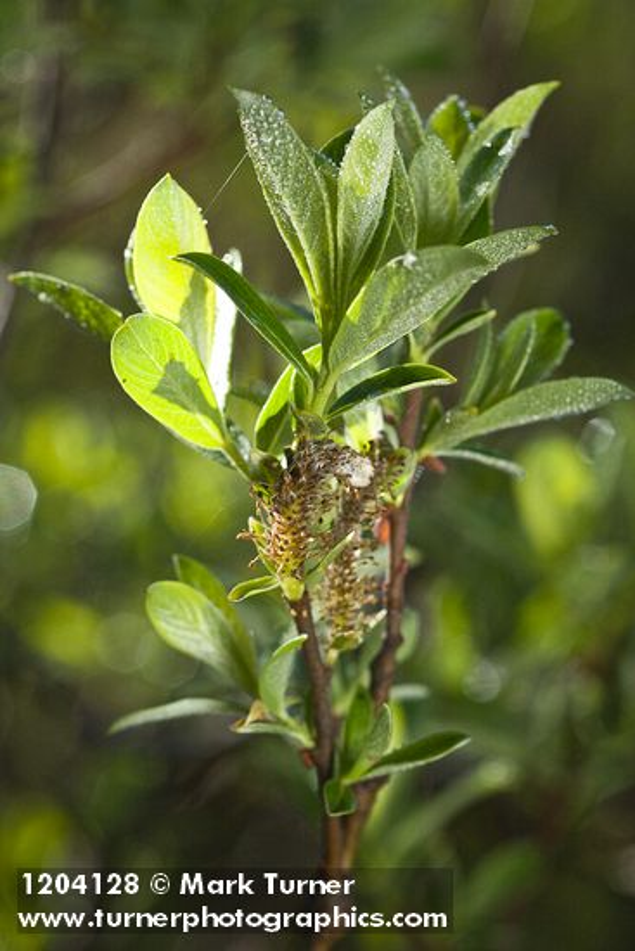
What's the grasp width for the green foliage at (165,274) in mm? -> Around 12 mm.
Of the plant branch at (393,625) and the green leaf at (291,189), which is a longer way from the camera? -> The plant branch.
